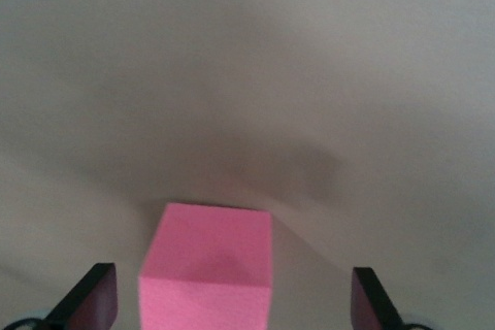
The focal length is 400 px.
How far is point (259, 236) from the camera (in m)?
0.202
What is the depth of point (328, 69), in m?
0.188
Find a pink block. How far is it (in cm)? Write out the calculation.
Position in the image: (205, 283)
Edges: (139, 284), (271, 293)
Size in the image = √((271 - 139)² + (293 - 284)²) = 132 px
Physical size ≈ 5.6 cm
Depth = focal length × physical size / size in the image = 400 × 5.6 / 132 = 17.0 cm
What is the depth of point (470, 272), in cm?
22.0
